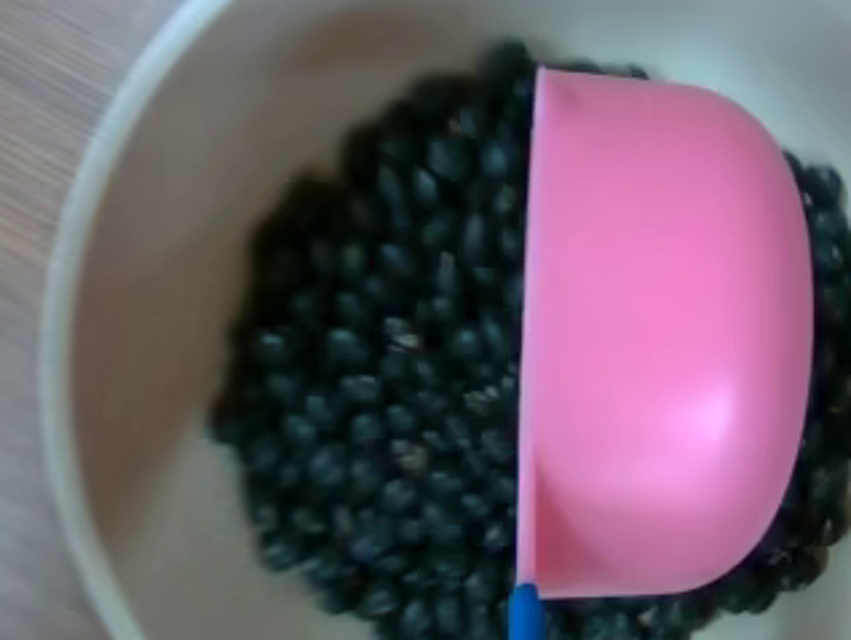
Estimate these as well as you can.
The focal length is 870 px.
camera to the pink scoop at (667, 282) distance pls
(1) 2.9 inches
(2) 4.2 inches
(2)
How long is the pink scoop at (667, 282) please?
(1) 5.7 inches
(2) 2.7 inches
(2)
